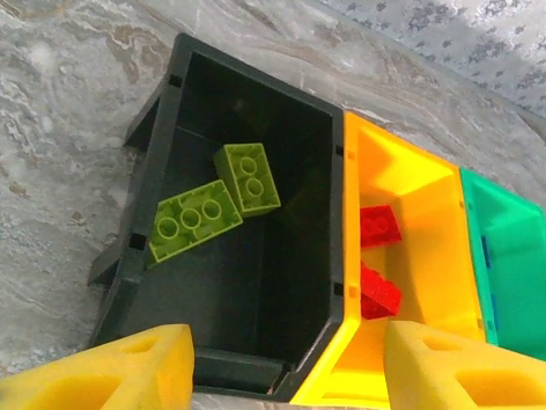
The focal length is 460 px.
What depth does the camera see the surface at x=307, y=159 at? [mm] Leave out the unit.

307

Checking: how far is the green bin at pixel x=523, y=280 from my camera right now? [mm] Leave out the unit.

406

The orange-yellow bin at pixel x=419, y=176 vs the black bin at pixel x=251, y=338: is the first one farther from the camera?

Yes.

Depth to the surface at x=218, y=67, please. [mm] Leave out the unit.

259

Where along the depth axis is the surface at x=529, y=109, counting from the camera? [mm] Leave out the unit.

711

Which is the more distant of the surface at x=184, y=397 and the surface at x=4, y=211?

surface at x=4, y=211

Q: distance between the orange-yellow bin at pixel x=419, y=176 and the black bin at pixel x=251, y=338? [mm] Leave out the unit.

180

